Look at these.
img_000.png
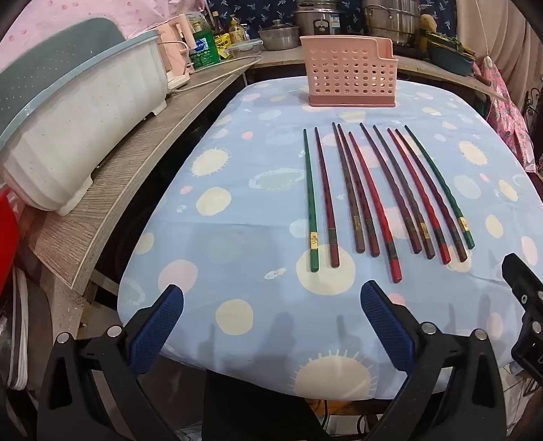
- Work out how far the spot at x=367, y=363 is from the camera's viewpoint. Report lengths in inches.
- It's 5.2 inches away.
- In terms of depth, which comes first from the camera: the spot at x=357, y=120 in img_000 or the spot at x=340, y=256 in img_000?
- I'd say the spot at x=340, y=256 in img_000.
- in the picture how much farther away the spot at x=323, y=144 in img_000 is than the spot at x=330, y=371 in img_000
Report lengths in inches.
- Just about 6.6 inches.
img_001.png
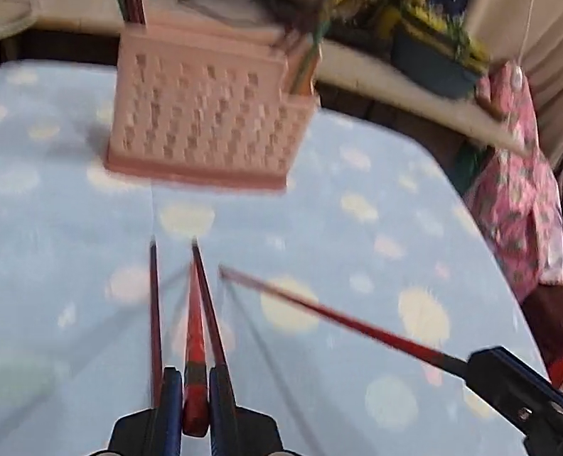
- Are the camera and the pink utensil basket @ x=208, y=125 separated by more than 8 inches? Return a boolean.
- true
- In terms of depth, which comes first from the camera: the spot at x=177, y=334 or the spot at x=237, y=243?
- Going with the spot at x=177, y=334.
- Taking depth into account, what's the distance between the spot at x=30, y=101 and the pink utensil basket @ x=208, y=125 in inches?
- The distance is about 9.5 inches.
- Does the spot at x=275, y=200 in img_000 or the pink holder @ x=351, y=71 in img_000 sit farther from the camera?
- Probably the pink holder @ x=351, y=71 in img_000.
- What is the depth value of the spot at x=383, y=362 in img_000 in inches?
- The depth is 5.1 inches.
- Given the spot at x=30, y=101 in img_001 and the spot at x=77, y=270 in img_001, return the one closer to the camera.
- It's the spot at x=77, y=270 in img_001.
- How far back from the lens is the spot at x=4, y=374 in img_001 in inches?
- Roughly 8.7 inches from the viewpoint.
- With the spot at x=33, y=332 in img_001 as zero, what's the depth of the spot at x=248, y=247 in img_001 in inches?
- Approximately 5.1 inches.
